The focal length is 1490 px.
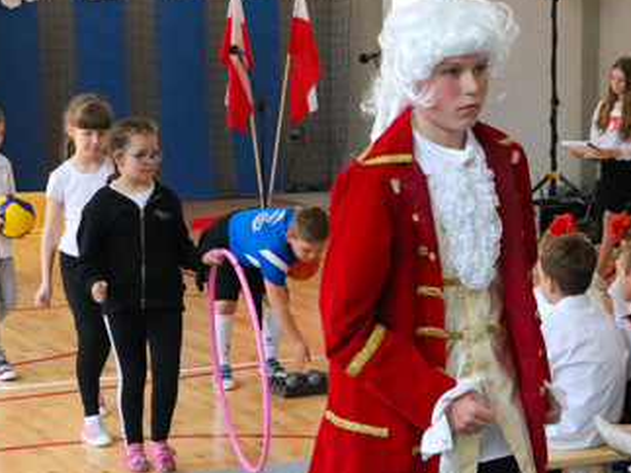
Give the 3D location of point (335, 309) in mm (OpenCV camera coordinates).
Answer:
(36, 136, 2756)

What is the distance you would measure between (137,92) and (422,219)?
12.5m

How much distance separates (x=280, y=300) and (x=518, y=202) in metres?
3.45

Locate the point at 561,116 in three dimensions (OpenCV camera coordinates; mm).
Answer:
(2106, -1026, 12732)

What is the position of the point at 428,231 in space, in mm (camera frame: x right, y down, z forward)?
(213, -9, 2796)

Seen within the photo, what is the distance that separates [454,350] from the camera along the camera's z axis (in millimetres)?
2838

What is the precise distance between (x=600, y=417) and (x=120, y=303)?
6.08 ft

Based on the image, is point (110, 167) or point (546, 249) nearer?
point (546, 249)

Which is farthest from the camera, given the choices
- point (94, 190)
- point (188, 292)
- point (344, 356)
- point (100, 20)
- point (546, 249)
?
point (100, 20)

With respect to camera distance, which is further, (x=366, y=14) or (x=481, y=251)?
(x=366, y=14)

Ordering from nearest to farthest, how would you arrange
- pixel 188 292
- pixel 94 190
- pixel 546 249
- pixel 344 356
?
1. pixel 344 356
2. pixel 546 249
3. pixel 94 190
4. pixel 188 292

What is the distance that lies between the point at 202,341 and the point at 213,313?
1.73 metres

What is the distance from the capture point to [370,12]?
15.5 m

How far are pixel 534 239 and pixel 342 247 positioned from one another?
454 millimetres

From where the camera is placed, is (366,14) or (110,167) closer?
(110,167)

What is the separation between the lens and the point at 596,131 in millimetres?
11694

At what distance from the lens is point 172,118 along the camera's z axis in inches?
591

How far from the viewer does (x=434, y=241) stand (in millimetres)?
2805

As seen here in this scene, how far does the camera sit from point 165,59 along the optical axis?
49.0 ft

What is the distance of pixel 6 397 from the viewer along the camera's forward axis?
6.94 metres

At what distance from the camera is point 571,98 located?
12.6 m

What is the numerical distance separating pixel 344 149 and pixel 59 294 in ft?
21.5

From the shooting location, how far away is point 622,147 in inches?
441
